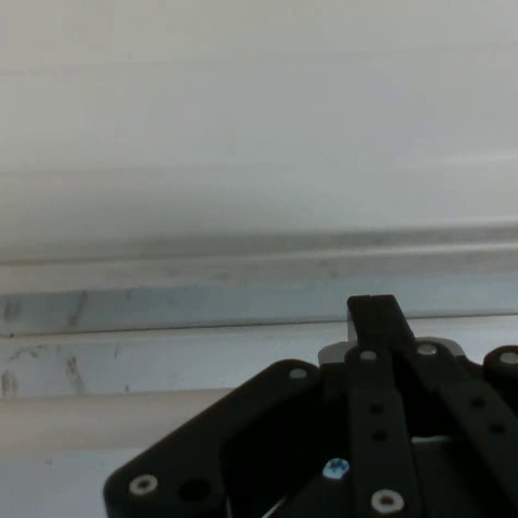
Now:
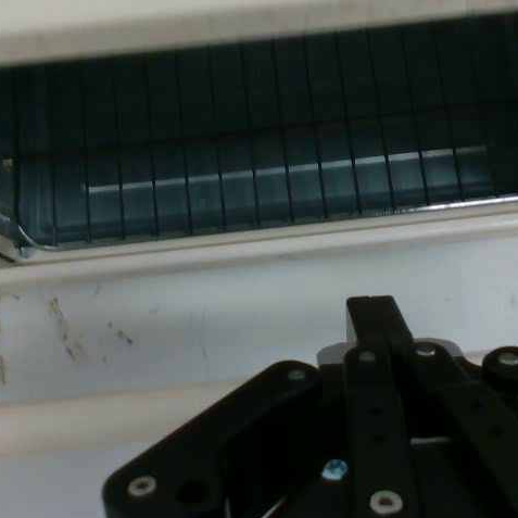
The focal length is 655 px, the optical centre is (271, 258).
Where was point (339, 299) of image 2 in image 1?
hidden
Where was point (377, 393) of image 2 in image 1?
on the gripper
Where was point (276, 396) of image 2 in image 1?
on the gripper
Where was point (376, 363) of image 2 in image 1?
on the gripper
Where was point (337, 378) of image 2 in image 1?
on the gripper
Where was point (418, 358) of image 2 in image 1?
on the gripper
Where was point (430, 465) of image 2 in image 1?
on the gripper
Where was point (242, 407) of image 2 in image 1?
on the gripper
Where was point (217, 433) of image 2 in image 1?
on the gripper
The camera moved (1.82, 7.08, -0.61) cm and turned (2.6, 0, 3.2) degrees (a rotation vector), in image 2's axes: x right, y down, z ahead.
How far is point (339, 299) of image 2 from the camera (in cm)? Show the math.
In image 1: hidden, so can't triangulate
Estimated depth ≈ 46.3 cm
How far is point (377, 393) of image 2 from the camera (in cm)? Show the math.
In image 1: it moves with the camera, so can't triangulate
Estimated depth ≈ 12.6 cm
